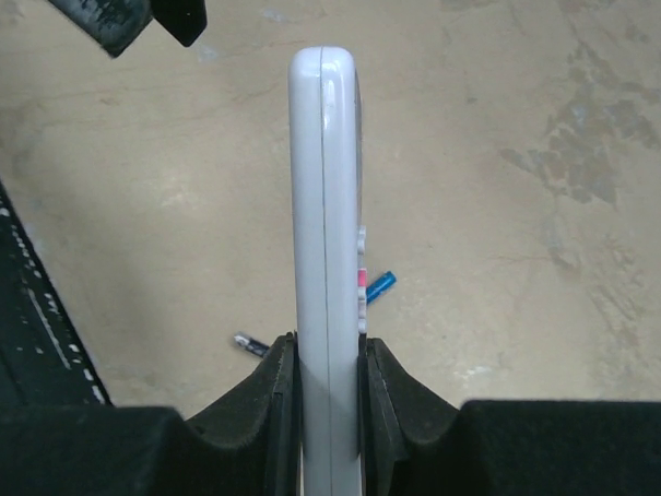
[INFO] the spot at (261, 56) range from camera (centimetres): 40
[INFO] the spot at (261, 56) ↔ the spot at (581, 284) distance (centimetres): 33
[INFO] estimated 3D distance, the spot at (275, 353) to the spot at (609, 129) (centimetres): 45
[INFO] depth of the spot at (275, 353) (centimetres): 12
[INFO] the spot at (581, 284) depth (centimetres): 40
